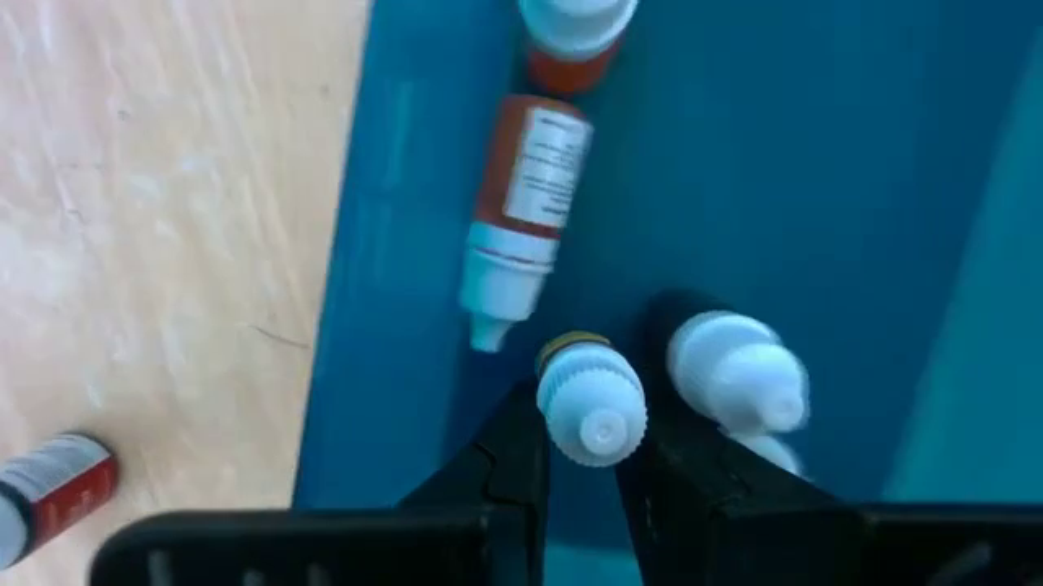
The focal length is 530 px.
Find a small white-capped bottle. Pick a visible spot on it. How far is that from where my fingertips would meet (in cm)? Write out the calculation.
Where the fingertips would meet: pixel (574, 390), depth ~ 11.0 cm
Small white-capped bottle: pixel (737, 373), depth ~ 8.7 cm
Forward = object depth - fingertip depth = 8.7 - 11.0 = -2.3 cm
Right of the fingertips ~ 2.5 cm
Down from the fingertips ~ -0.7 cm
Total distance = sqrt(forward**2 + right**2 + down**2) = sqrt((-2.3)**2 + 2.5**2 + (-0.7)**2) = 3.5 cm
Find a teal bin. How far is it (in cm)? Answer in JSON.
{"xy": [812, 181], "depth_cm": 11.5}
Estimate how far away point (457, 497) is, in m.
0.060
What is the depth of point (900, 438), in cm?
12.5
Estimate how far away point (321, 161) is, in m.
0.111
